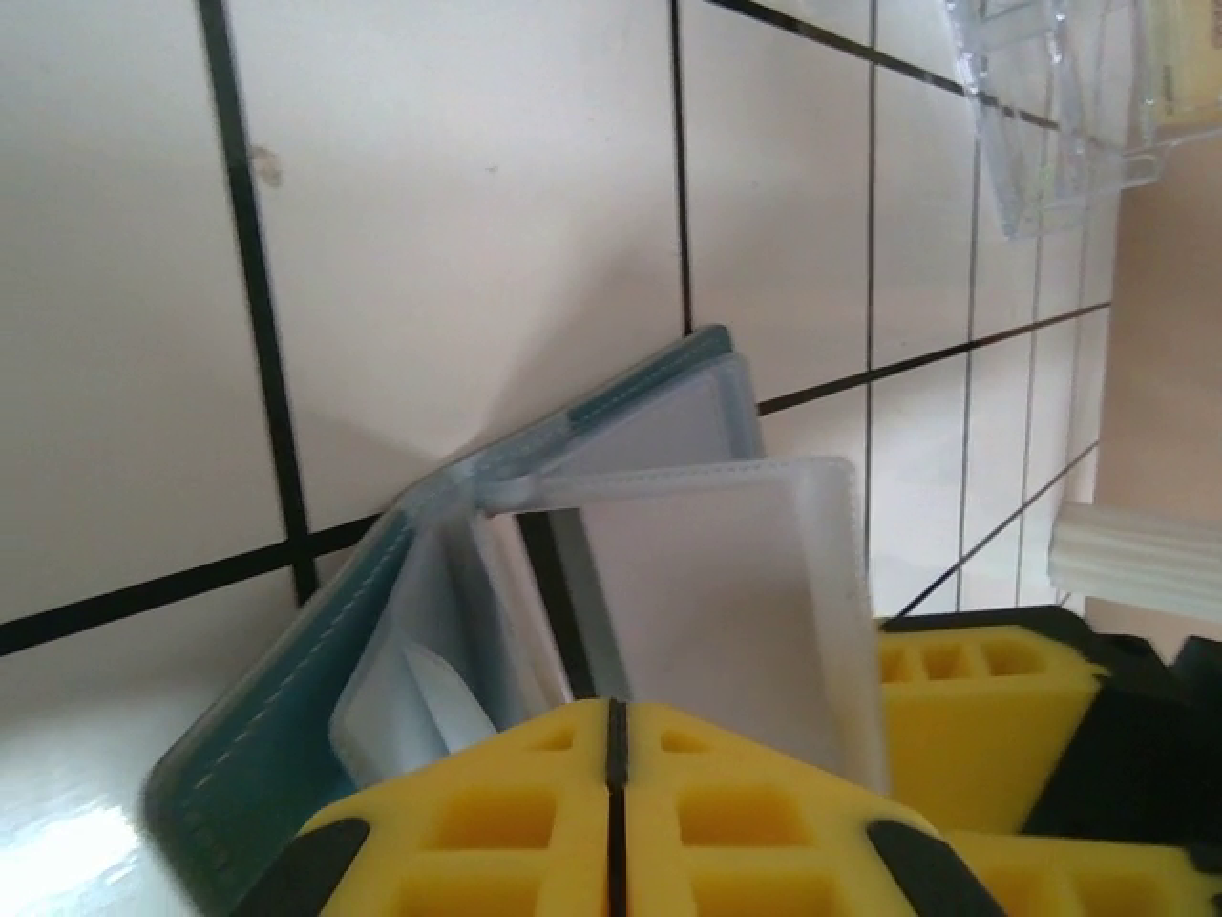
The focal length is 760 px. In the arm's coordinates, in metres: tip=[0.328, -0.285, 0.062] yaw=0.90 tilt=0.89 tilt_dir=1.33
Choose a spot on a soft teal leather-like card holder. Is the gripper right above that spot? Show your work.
Soft teal leather-like card holder: at (235, 788)
Going straight down, the gripper lands at: (419, 651)
Gap right in the picture: about -0.029 m
Gap up in the picture: about -0.012 m
Picture right, in the arm's axes = (cos(yaw), sin(yaw)) = (cos(0.90), sin(0.90)) = (0.622, 0.783)
Picture up, in the arm's axes = (-sin(yaw), cos(yaw)) = (-0.783, 0.622)
Move = gap right * picture right + gap up * picture up = -0.029 * (0.622, 0.783) + (-0.012) * (-0.783, 0.622) = (-0.009, -0.030) m
Target = tip + move = (0.328, -0.285) + (-0.009, -0.030) = (0.319, -0.315) m
Distance to move = sqrt((-0.009)^2 + (-0.030)^2) = 0.031 m
Lined up (within 0.02 m)? 0.031 >= 0.02, so no
